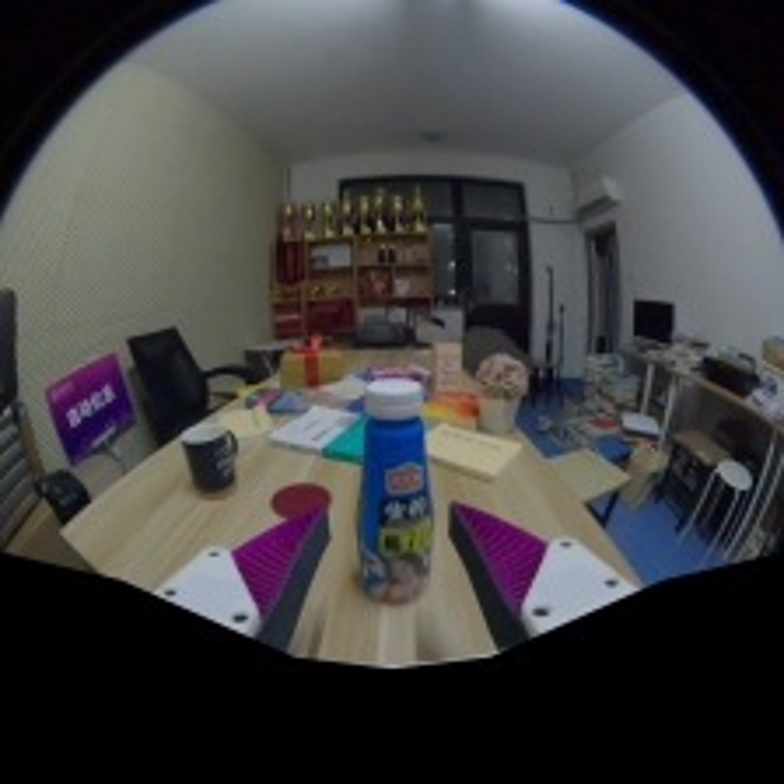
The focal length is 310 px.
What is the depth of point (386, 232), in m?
2.943
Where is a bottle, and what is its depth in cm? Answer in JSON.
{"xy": [397, 509], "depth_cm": 22.0}
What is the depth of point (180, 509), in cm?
35.5
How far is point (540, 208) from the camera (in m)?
2.985
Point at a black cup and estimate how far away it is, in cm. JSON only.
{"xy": [211, 449], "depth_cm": 38.0}
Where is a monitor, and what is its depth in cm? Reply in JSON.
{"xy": [649, 327], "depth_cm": 190.8}
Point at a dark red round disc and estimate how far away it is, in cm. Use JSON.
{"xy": [295, 498], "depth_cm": 41.9}
